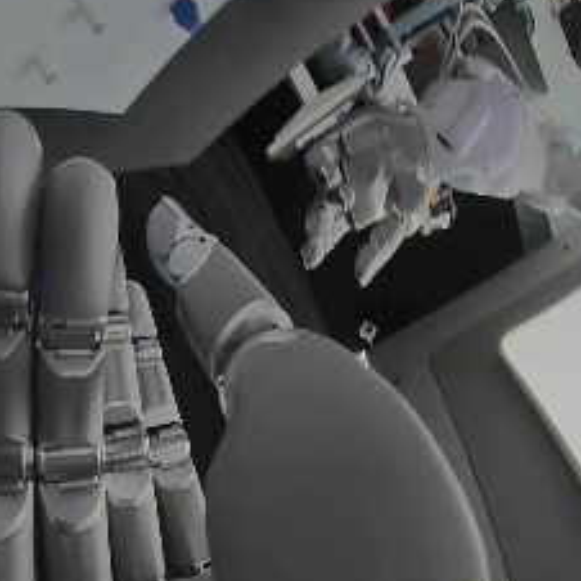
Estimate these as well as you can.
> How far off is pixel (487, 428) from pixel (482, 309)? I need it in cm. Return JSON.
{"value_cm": 111.0}
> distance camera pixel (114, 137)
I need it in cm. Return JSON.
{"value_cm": 37.0}
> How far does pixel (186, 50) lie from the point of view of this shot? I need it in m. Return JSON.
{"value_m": 0.326}
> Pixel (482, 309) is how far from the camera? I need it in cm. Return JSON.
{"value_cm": 291.0}
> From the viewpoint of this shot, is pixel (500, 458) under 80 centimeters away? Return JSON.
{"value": false}
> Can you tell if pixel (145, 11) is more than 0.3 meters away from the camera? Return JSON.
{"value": false}
